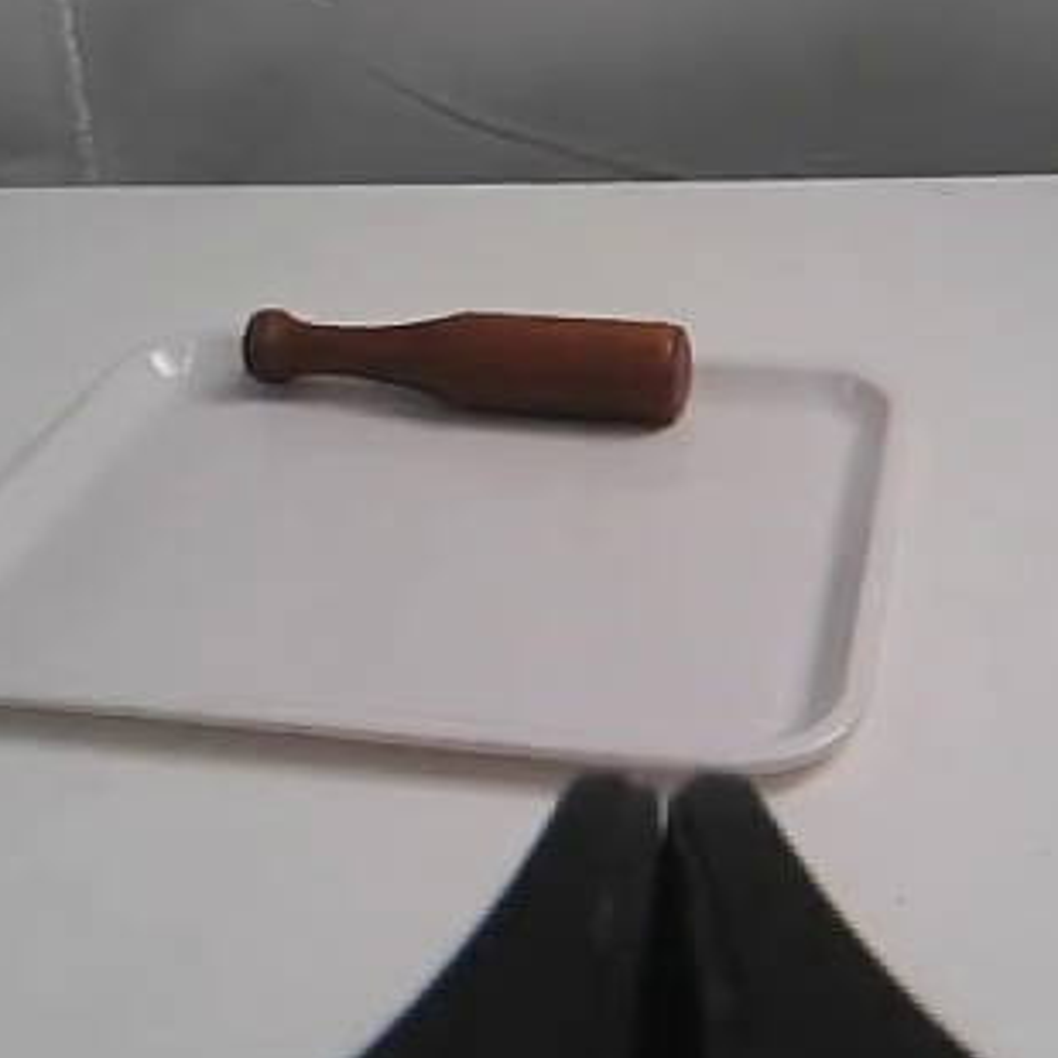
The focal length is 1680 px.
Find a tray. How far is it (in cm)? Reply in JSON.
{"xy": [371, 600], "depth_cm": 46.8}
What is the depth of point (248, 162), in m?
0.841
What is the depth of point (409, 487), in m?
0.517
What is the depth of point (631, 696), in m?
0.428
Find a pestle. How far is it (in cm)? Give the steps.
Position in the image: (474, 368)
Opposite edges: (245, 340), (688, 379)
Size in pixels = sqrt((688 - 245)**2 + (379 - 340)**2) = 445 px
Physical size ~ 15.3 cm
Depth = focal length * physical size / size in pixels = 1680 * 15.3 / 445 = 57.8 cm
